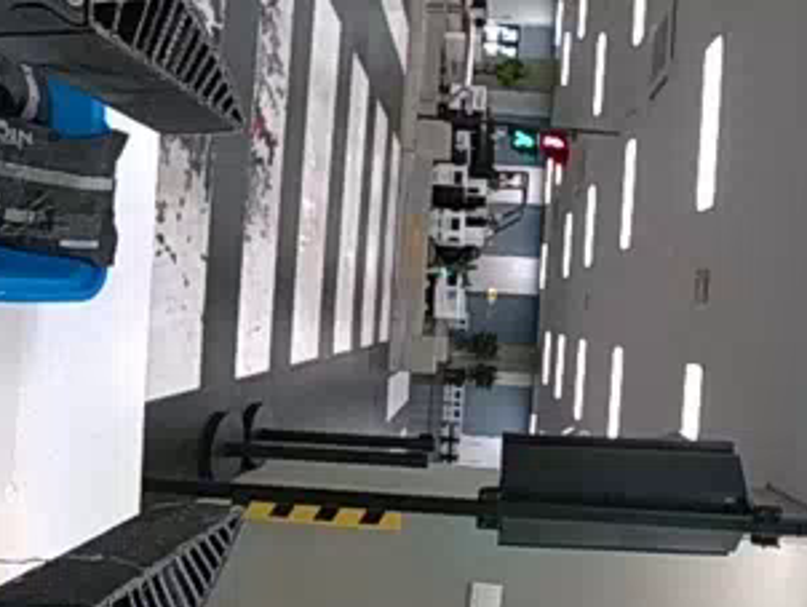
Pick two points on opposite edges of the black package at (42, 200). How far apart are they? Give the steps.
Physical size ≈ 7.3 cm
Edges: (35, 250), (53, 134)
Size in pixels = sqrt((53 - 35)^2 + (250 - 134)^2) = 117 px
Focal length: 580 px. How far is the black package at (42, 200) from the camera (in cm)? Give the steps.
Distance = focal length * physical size / size in pixels = 580 * 7.3 / 117 = 36.2 cm
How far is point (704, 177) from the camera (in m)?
4.305
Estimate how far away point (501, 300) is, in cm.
1364.5
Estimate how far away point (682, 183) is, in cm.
487.6
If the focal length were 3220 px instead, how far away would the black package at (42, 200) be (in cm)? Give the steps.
Distance = focal length * physical size / size in pixels = 3220 * 7.3 / 117 = 200.9 cm
